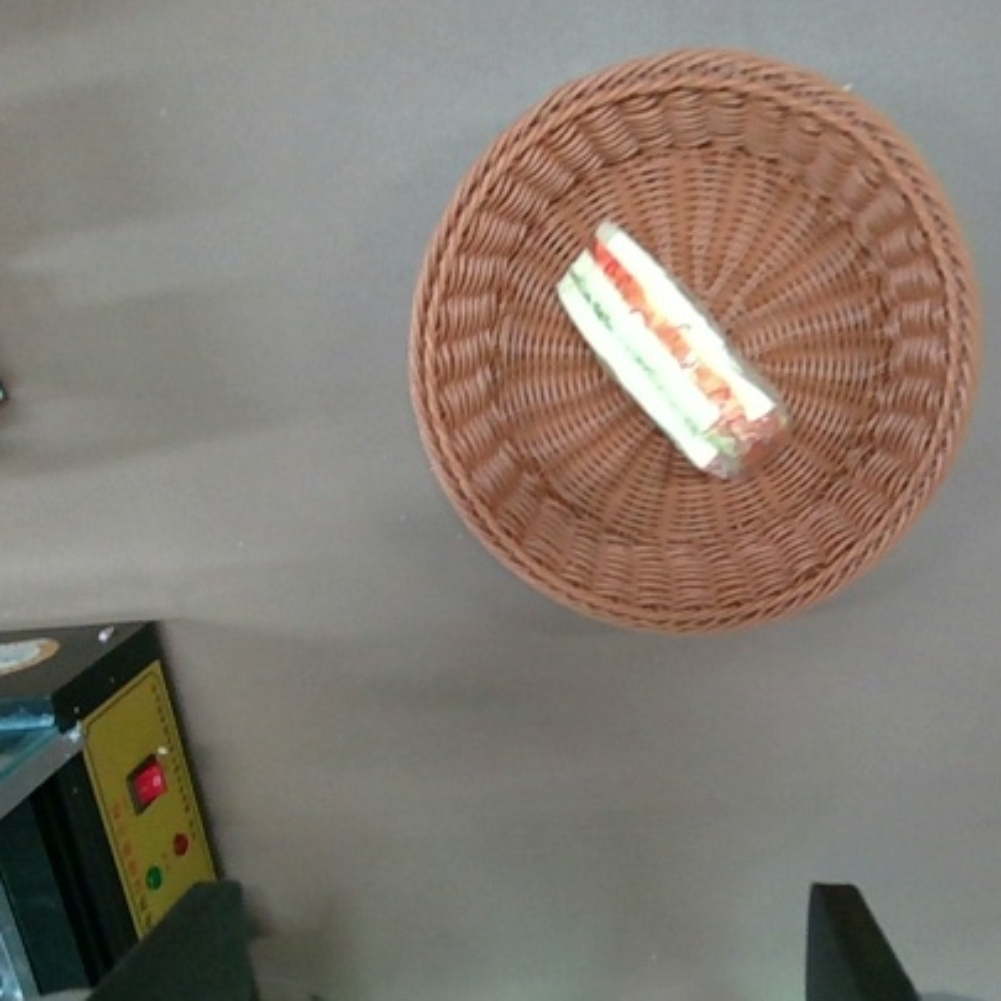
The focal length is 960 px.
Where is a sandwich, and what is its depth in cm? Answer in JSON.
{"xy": [668, 352], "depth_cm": 45.7}
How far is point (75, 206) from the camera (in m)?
0.539
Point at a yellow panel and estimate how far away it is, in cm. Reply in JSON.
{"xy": [142, 799], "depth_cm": 58.0}
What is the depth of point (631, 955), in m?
0.686
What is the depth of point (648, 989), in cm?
69.5
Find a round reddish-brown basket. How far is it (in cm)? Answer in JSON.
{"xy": [522, 493], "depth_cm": 55.7}
